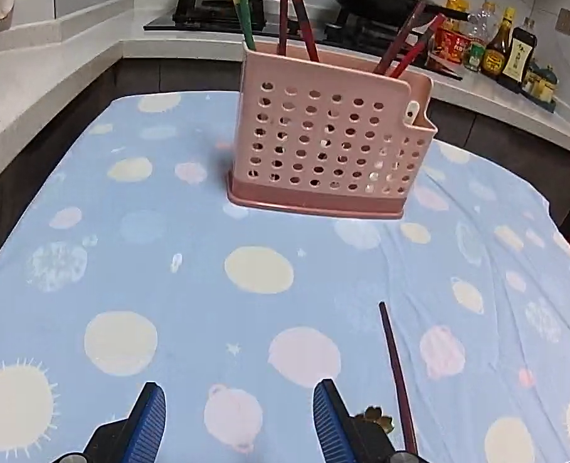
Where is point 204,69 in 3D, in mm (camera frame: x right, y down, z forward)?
(-150, -330, 718)

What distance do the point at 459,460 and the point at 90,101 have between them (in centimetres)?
66.0

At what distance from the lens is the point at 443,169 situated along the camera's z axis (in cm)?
52.4

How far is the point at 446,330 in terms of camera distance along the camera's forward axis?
28.7cm

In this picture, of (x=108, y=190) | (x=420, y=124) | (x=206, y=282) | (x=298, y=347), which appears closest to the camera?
(x=298, y=347)

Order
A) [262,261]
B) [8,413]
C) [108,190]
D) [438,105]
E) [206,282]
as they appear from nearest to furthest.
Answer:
[8,413], [206,282], [262,261], [108,190], [438,105]

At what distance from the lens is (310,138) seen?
0.324 metres

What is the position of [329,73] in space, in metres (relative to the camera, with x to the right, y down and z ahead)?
(0.037, -0.125, 0.285)

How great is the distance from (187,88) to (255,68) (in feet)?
1.706

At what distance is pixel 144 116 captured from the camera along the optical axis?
47.9 centimetres

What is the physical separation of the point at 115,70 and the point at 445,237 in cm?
66.7

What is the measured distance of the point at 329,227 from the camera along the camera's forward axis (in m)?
0.358

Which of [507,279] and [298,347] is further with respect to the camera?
[507,279]

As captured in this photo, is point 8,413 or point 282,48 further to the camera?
point 282,48

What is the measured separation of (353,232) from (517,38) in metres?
1.110

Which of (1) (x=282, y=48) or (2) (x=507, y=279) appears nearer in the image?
(1) (x=282, y=48)

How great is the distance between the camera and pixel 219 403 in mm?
206

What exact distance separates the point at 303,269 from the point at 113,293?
0.147 meters

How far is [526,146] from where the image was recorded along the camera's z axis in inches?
34.05

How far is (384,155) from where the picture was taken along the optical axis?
0.345m

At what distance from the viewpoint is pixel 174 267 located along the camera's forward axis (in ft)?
0.926

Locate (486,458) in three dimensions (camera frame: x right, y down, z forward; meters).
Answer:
(0.144, 0.145, 0.203)

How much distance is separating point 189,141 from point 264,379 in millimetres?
305
